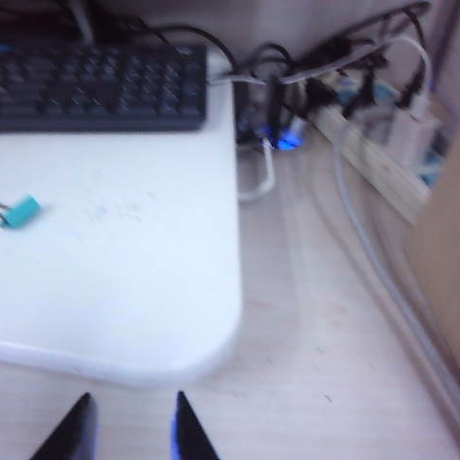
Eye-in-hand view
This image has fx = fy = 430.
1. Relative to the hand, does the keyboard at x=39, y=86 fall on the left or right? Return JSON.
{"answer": "left"}
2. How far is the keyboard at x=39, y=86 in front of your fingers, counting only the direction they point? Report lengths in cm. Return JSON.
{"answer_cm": 35.9}
